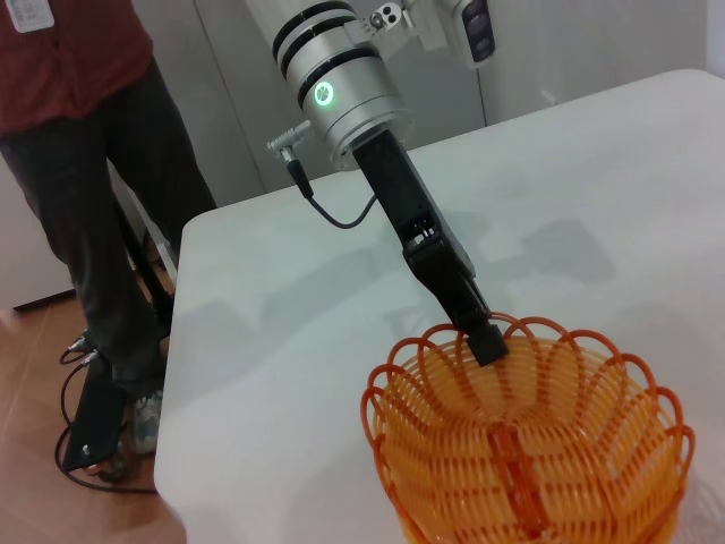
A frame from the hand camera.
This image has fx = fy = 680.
Between the surface at column 313, row 39 and the surface at column 41, row 211, how much farther out is the latter?
=> Around 1007 mm, I think.
Which lies at the greater depth: the surface at column 648, row 205 or the surface at column 357, row 109?
=> Farther: the surface at column 648, row 205
Is the surface at column 653, row 135 further away from the camera than the basket seen at column 532, row 455? Reply YES or NO.
=> YES
If you measured straight from the surface at column 496, row 126 to the surface at column 313, row 39 with a ruler, what would you get?
=> My estimate is 430 mm.
Which has the lower depth value, the surface at column 86, row 17 or the surface at column 496, row 126?
=> The surface at column 496, row 126 is nearer.
Estimate the real-world distance between the surface at column 653, row 135 and the basket seen at column 532, row 455.
=> They're about 444 mm apart.
